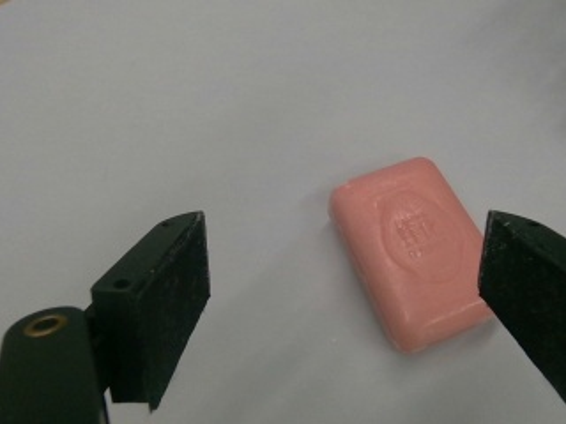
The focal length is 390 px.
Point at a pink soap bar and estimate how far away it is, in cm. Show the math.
Location: (409, 232)
Edge pixels: (378, 169), (457, 333)
Size in the image = √((457 − 378)² + (333 − 169)²) = 182 px
Actual size ≈ 7.5 cm
Distance from the camera = focal length × actual size ÷ size in the image = 390 × 7.5 ÷ 182 = 16.1 cm
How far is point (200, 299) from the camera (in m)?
0.091
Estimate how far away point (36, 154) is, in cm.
21.8
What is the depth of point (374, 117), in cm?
22.2
